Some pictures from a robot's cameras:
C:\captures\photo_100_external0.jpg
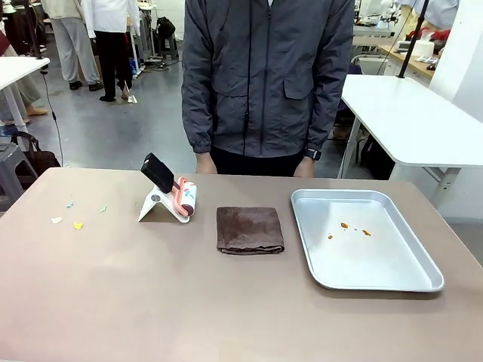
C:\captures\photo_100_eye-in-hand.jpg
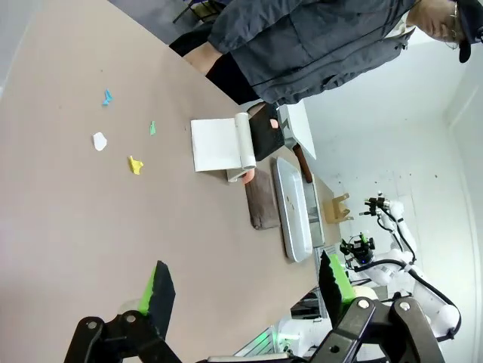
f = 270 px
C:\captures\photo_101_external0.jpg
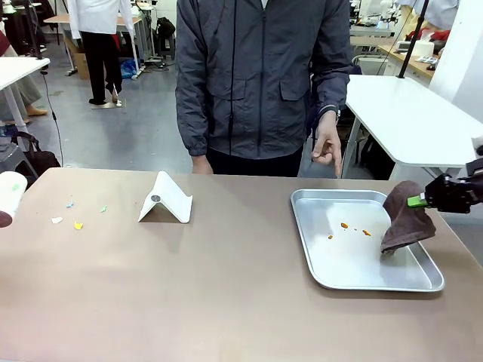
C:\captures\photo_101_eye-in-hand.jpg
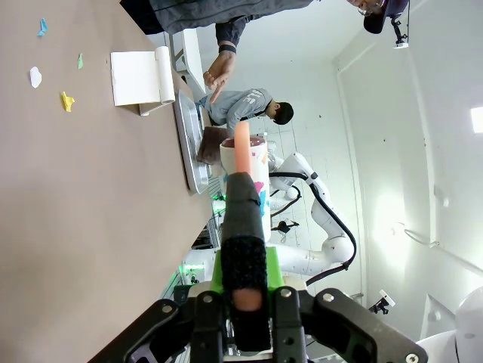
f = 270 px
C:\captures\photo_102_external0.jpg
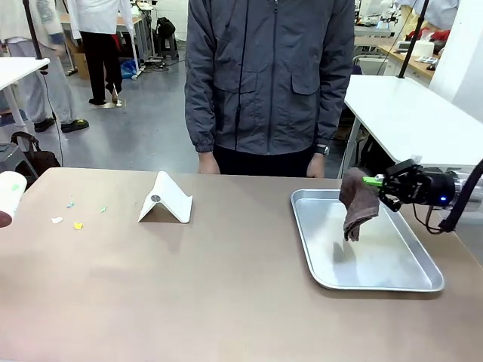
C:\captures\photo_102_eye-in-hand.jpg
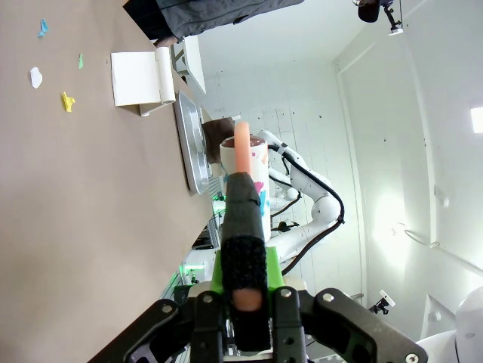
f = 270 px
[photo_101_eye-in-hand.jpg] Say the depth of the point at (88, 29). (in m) 0.315m.
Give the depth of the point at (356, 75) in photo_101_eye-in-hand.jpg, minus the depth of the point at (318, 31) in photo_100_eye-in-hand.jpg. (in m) 2.754m.
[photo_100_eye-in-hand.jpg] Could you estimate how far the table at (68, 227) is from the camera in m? 0.244m.
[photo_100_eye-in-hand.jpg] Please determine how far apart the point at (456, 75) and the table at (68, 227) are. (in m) 3.783m.
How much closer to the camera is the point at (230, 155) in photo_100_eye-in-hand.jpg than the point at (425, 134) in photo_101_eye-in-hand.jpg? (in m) 1.716m.
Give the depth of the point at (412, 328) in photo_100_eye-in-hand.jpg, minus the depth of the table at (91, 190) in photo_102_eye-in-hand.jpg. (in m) -0.244m.
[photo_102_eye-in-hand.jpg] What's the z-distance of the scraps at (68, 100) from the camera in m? 0.275m.
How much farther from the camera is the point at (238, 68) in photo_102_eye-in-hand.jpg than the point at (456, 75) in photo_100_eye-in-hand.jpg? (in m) 1.667m.
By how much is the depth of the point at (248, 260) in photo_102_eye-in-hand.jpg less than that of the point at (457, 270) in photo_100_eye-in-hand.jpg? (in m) 2.863m.
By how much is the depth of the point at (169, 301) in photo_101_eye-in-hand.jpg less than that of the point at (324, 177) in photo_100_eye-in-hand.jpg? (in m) 4.118m.
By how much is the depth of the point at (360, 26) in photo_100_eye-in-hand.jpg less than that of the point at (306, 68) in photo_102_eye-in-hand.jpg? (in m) 3.340m.
